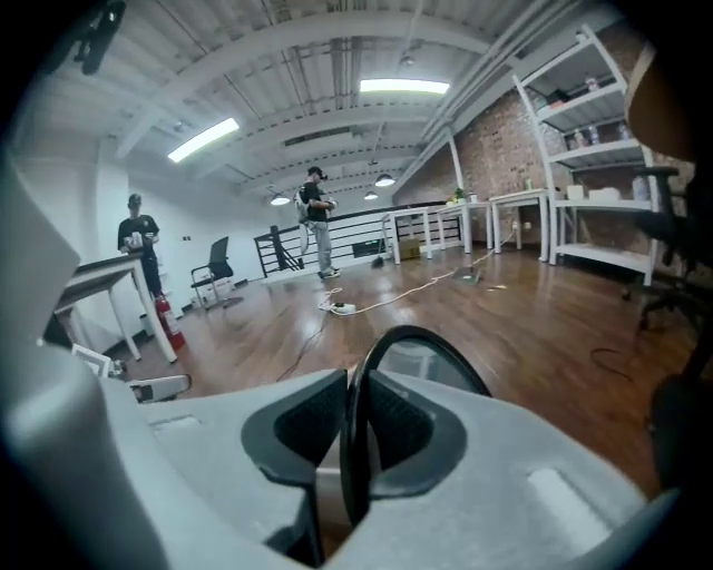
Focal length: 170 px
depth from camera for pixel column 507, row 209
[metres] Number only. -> 1.99
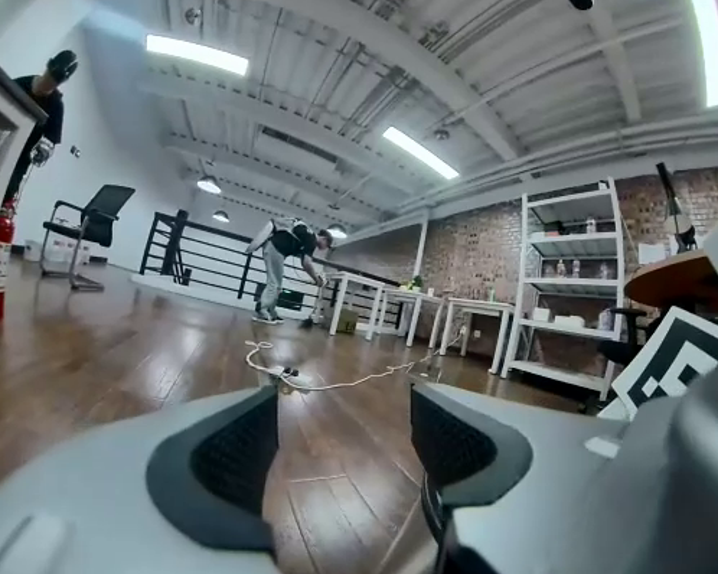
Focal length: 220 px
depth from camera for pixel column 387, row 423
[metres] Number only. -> 0.78
